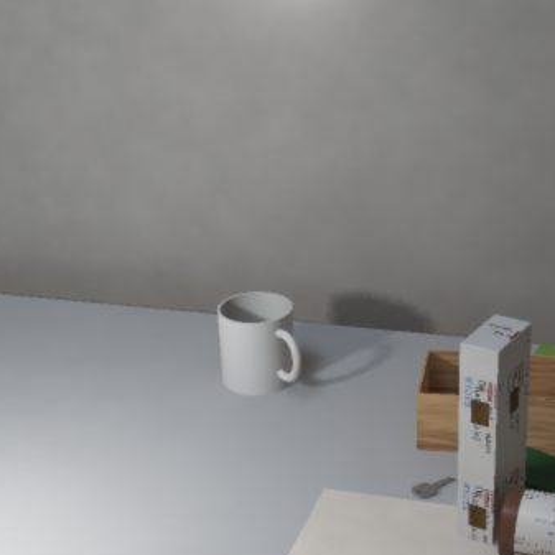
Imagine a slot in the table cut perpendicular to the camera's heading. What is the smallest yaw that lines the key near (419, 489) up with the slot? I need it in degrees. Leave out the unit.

33

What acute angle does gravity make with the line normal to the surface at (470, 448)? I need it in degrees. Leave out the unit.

90

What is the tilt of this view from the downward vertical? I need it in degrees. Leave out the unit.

66

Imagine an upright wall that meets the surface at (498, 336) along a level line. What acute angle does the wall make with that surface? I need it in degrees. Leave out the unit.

89

